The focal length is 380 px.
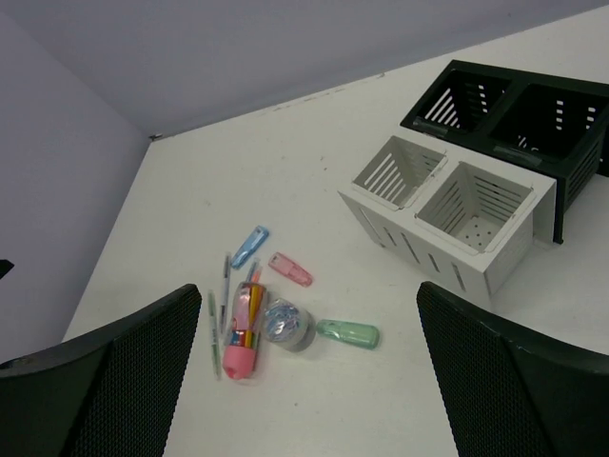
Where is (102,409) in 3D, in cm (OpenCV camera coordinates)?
(-4.4, 3.7, 7.8)

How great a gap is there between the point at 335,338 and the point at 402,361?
9.1cm

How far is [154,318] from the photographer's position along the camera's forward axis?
0.340ft

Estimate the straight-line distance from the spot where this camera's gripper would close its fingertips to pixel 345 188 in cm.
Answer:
29.2

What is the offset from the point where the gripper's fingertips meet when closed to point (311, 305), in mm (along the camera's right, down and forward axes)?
(1, 82, 382)

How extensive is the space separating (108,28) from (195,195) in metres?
0.382

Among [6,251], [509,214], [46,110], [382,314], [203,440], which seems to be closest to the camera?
[509,214]

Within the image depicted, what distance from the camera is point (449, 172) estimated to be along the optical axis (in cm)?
37.4

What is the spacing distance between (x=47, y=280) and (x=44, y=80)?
449mm

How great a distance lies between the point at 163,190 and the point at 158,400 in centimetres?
83.1

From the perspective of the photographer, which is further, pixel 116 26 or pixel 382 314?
pixel 116 26

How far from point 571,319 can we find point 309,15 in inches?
24.56

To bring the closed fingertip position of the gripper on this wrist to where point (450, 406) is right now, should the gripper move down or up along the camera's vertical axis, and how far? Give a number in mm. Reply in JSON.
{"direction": "down", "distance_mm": 35}

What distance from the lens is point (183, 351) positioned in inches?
5.01

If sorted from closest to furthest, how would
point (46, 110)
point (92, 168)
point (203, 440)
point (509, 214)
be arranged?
point (509, 214)
point (203, 440)
point (46, 110)
point (92, 168)

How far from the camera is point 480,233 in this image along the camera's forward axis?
1.444ft

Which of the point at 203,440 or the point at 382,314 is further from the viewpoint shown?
the point at 203,440

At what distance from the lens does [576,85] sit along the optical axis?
1.164 feet

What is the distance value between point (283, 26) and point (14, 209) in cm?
65.7

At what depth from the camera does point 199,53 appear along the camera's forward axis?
2.559 ft

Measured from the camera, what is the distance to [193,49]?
0.773 m

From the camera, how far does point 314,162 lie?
0.669 m

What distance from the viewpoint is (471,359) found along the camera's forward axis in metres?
0.098

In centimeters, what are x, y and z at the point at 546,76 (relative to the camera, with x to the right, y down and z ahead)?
(23.8, -16.0, 37.5)

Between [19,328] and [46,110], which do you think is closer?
[19,328]

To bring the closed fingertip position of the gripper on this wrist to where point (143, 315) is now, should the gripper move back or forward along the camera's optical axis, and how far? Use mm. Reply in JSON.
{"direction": "back", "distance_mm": 47}

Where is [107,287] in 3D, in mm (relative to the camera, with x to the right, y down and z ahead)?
(-435, 112, 788)
